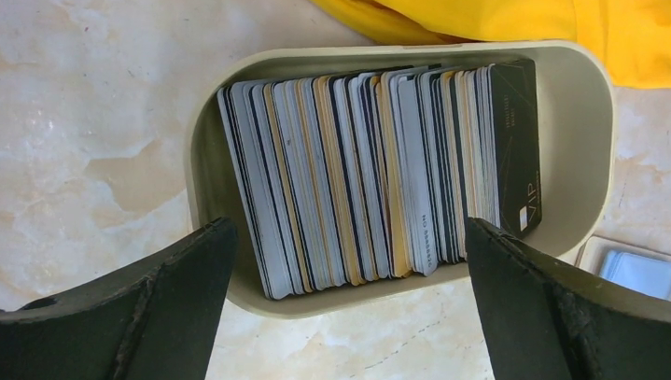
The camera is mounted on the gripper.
What's the length of the vector from the point at (6, 277) to the point at (215, 239) in centimetres?
10.9 centimetres.
how about the point at (6, 277), is it farther than 7 centimetres from the camera
Yes.
I want to know how far the point at (493, 300) is from the point at (207, 50). [centimetres]
14.7 centimetres.
camera to the point at (660, 8) distance pls
[centimetres]
19.6 centimetres.
How much more distant than the point at (215, 239) is the point at (207, 50) in centimetres?
4.3 centimetres.
Estimate the camera's range to the point at (493, 300). [centimetres]
12.1 centimetres.
Tell me the distance between the camera and the point at (294, 133). [centimetres]
15.2 centimetres.
Please tell me the depth of the point at (457, 150) as seen from the camera. [centimetres]
16.8 centimetres.
